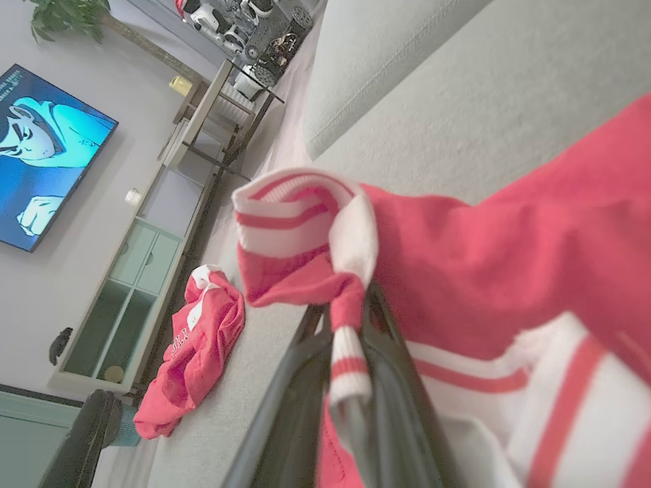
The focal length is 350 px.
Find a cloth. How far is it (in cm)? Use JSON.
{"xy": [207, 321], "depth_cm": 40.2}
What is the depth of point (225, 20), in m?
3.141
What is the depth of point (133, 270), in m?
2.073
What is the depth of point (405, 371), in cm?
7.0
